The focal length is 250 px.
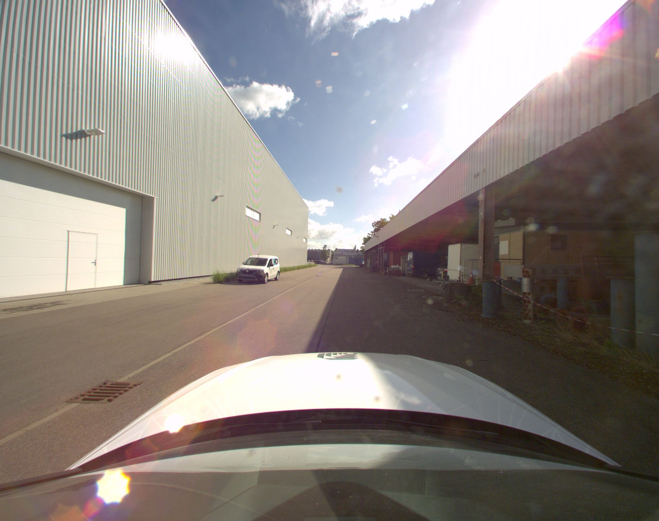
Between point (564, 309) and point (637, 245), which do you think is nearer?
point (637, 245)

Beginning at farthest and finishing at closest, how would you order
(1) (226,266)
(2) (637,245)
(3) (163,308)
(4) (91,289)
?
(1) (226,266) > (4) (91,289) > (3) (163,308) > (2) (637,245)

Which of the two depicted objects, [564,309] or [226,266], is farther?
[226,266]

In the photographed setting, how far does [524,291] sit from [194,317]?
27.7ft

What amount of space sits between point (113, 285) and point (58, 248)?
2.71m

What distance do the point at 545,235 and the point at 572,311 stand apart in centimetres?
433

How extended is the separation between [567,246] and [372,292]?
756cm

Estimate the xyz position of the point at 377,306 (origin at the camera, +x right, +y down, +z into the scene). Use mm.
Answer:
(1437, 1565, 8163)

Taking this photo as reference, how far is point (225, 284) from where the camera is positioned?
46.2 feet

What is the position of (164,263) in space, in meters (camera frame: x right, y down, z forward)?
(-9.19, 0.23, 13.35)

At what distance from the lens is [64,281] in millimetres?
9246

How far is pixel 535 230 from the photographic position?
897cm

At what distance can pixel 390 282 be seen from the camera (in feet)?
56.4

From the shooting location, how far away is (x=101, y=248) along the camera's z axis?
1060 cm

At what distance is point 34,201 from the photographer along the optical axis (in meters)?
8.29

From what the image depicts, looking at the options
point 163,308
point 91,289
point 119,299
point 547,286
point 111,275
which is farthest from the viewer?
point 111,275

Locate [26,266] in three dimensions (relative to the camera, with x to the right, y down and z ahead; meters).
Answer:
(-10.13, 0.24, 8.11)

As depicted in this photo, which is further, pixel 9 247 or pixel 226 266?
pixel 226 266

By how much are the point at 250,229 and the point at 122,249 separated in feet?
45.8

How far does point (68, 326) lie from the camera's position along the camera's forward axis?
17.7ft

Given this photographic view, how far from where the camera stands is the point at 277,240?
35.1 metres

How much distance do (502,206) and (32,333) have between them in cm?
2011

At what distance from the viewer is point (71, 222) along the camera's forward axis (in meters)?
9.41
